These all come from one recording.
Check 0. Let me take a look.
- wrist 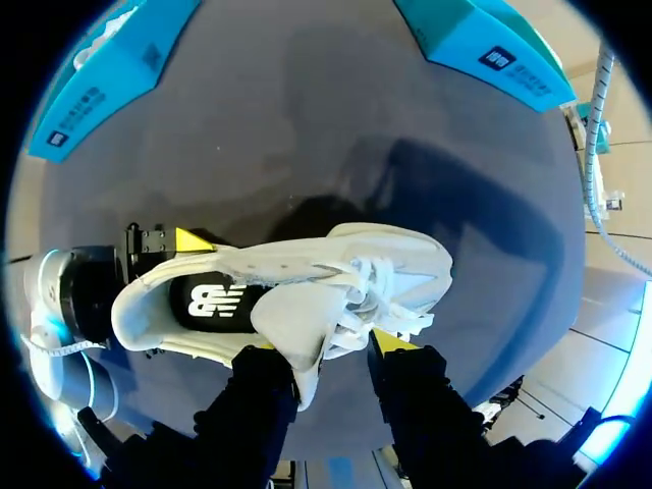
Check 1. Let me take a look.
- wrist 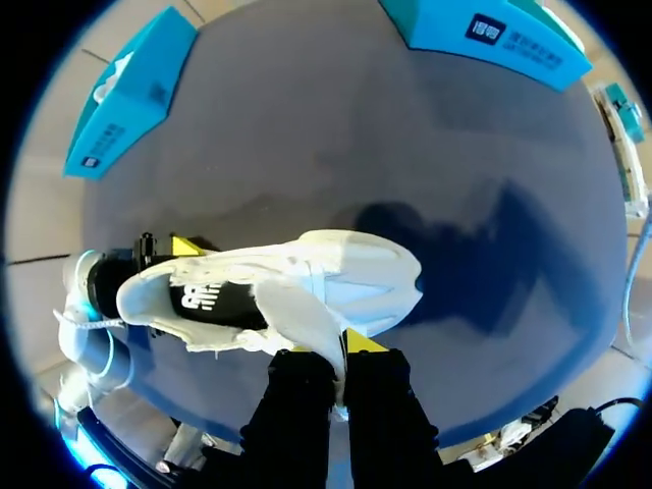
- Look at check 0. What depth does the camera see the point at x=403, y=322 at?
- Approximately 0.145 meters.
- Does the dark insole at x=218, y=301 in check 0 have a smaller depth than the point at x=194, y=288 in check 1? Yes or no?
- Yes.
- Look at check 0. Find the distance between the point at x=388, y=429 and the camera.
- Approximately 0.259 meters.
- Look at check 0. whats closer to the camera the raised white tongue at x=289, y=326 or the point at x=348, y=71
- The raised white tongue at x=289, y=326.
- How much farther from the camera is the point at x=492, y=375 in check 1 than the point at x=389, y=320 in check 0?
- 0.069 meters.
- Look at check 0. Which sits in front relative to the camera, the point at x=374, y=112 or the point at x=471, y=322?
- The point at x=374, y=112.
